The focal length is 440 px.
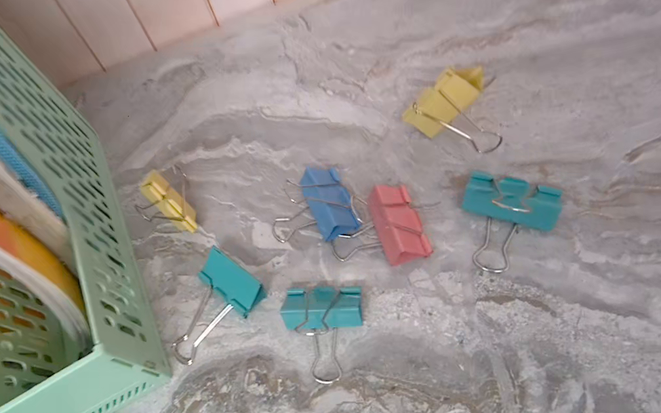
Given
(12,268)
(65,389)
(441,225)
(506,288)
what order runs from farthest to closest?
(441,225)
(506,288)
(65,389)
(12,268)

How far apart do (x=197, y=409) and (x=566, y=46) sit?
35.9 centimetres

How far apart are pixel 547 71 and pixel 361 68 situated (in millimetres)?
131

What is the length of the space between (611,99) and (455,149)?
3.82 inches

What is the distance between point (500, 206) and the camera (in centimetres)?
31.4

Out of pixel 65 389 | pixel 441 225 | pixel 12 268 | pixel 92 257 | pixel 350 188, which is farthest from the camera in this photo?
pixel 350 188

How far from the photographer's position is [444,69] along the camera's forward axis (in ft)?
1.265

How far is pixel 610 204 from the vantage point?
0.320 m

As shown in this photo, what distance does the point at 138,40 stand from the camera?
18.39 inches

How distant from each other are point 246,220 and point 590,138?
0.777 feet

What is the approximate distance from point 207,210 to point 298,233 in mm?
83

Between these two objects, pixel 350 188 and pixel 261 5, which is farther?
pixel 261 5

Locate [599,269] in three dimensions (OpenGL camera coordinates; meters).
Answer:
(0.150, -0.036, -0.303)

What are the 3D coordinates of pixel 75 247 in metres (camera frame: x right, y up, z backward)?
(-0.165, -0.024, -0.255)

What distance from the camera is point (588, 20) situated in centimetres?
38.4

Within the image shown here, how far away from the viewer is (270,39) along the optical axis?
435 millimetres

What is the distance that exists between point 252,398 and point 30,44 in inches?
16.91

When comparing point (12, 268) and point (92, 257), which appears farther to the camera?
point (92, 257)

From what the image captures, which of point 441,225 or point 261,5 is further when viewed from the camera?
point 261,5

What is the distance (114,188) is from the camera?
1.257 ft

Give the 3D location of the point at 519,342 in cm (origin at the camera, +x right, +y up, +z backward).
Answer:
(10.5, -7.5, -28.8)

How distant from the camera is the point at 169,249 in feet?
1.142

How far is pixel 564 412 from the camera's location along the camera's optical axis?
270 mm
